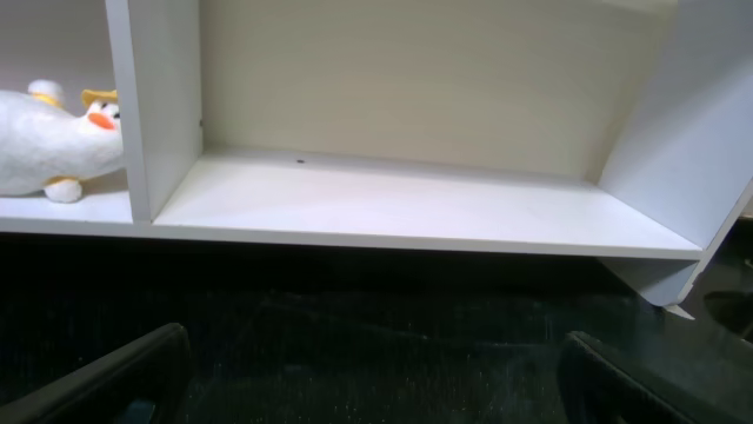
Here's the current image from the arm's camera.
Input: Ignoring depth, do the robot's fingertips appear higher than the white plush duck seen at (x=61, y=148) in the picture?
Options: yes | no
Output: no
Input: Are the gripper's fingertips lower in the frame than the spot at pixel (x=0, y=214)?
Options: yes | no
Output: yes
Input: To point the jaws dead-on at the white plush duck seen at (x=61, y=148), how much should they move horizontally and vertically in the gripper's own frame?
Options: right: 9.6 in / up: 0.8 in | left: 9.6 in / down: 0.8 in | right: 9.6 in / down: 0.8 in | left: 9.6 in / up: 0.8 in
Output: left: 9.6 in / down: 0.8 in
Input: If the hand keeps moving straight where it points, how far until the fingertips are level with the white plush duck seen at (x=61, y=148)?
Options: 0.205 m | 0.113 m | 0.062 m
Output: 0.205 m
